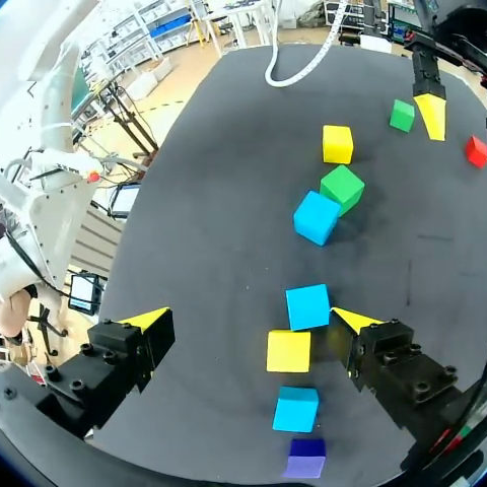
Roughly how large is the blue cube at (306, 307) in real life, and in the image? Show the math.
Actual size ≈ 3.0 cm
Endpoints: (287, 310), (329, 304)
Size in the image = √((329 - 287)² + (310 - 304)²) = 42 px
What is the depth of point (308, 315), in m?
0.140
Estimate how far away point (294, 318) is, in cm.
14.1
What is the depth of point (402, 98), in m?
0.239
